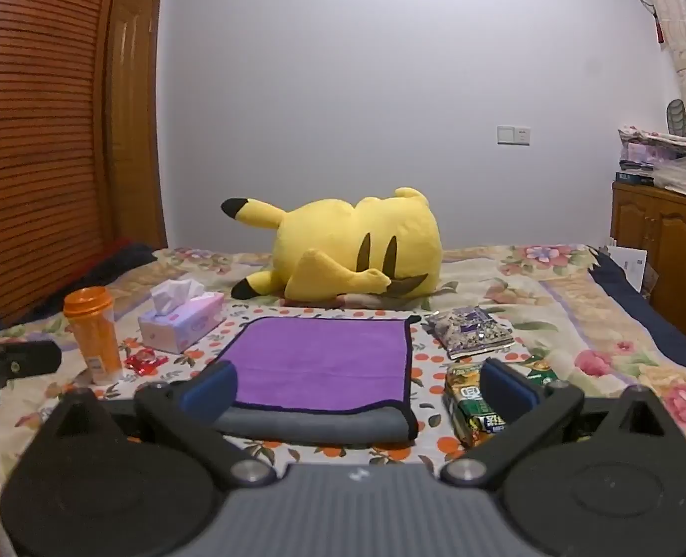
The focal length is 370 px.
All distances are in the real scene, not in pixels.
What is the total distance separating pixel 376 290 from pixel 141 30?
82.89 inches

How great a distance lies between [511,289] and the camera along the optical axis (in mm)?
822

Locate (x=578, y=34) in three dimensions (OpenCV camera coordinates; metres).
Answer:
(1.233, -1.306, 1.326)

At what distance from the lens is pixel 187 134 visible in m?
1.904

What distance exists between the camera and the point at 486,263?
0.991m

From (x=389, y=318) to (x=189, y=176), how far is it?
1.768 m

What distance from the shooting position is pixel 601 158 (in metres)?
1.506

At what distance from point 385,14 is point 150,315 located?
1.788 m

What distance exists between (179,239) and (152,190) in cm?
35.4

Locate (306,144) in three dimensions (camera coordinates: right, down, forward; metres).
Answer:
(-0.192, -0.692, 1.806)

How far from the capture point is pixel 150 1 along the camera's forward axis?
5.043ft

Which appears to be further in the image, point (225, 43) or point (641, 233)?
point (225, 43)

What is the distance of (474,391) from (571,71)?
74.48 inches

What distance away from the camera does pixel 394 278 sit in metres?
0.772

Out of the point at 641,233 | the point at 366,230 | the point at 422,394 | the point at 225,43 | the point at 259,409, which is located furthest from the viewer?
the point at 225,43

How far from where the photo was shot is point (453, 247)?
1824 mm

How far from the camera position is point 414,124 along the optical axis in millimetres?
1681

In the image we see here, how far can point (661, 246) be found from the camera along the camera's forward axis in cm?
112.3

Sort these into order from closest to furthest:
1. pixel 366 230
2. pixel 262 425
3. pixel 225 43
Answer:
pixel 262 425
pixel 366 230
pixel 225 43

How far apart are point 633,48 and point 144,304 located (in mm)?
2521

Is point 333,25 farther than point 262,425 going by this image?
Yes

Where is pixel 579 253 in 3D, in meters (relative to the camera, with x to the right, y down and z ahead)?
(0.720, -0.076, 0.952)

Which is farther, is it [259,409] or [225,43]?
[225,43]
